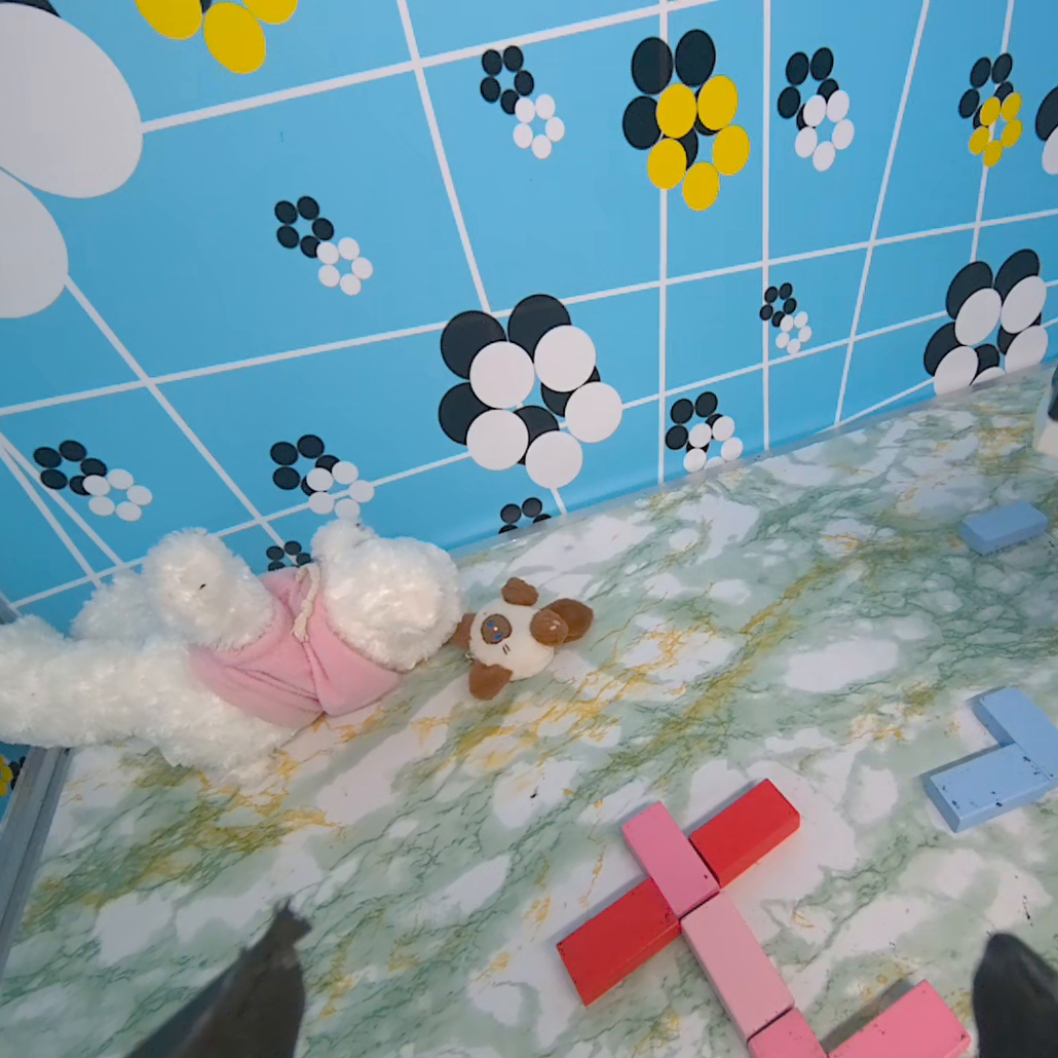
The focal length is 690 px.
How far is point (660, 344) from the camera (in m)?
0.64
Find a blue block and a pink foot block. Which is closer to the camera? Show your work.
Blue block: pixel (998, 528), depth ≈ 56.1 cm
Pink foot block: pixel (910, 1042), depth ≈ 32.1 cm
Comparison: 32.1 < 56.1
Answer: pink foot block
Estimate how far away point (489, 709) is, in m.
0.51
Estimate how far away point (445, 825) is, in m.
0.44
